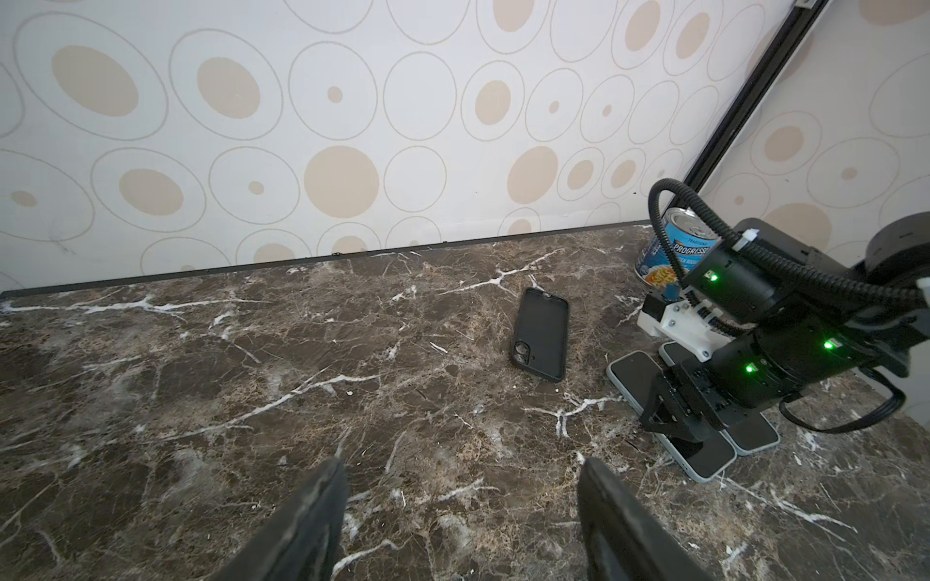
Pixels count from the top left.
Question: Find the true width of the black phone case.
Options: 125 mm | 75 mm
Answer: 75 mm

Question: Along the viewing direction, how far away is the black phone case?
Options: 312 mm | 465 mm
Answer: 465 mm

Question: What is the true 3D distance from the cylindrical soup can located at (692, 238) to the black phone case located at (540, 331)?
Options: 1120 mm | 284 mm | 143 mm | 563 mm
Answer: 284 mm

